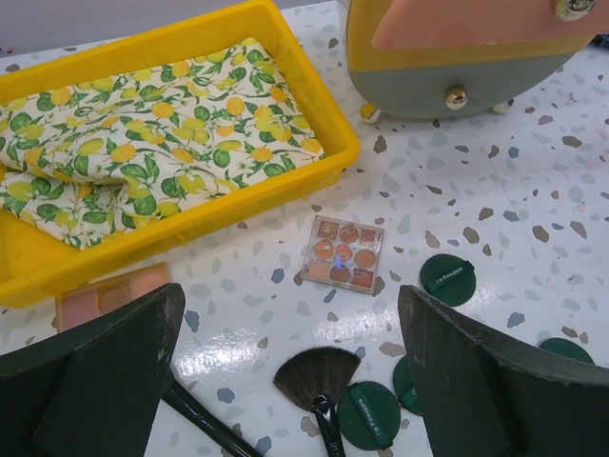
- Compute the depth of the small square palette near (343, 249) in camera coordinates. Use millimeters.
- 358 mm.
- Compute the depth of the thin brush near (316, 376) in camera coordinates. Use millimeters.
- 311 mm.
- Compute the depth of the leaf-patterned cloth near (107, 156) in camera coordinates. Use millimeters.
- 332 mm.
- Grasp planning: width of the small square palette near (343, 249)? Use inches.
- 2.7 in.
